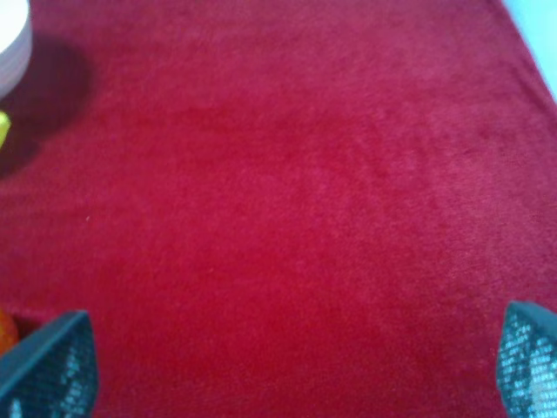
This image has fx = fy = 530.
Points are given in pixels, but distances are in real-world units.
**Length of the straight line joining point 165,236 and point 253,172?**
96 mm.

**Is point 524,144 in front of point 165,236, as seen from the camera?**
No.

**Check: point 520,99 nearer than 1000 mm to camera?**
Yes.

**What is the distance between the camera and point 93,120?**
486 mm.

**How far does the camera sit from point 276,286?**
411 mm.

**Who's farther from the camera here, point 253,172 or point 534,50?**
Point 534,50.

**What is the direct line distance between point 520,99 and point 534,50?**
81 mm.

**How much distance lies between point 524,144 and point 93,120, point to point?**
403 mm.

